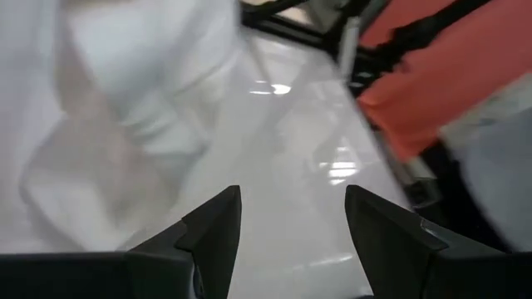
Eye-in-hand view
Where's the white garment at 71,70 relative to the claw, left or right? Left
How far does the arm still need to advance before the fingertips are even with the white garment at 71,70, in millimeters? 244 mm
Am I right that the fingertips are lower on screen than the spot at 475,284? No
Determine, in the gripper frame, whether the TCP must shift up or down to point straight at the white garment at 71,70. Up
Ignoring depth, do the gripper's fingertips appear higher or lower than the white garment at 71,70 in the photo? Lower
